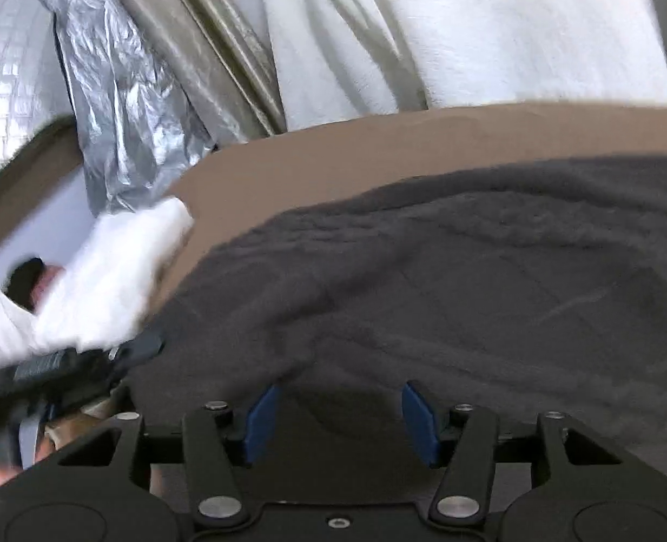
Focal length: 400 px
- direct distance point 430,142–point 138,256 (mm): 414
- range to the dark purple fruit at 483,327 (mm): no dark purple fruit in view
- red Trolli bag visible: no
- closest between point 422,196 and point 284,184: point 422,196
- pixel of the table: 398,152
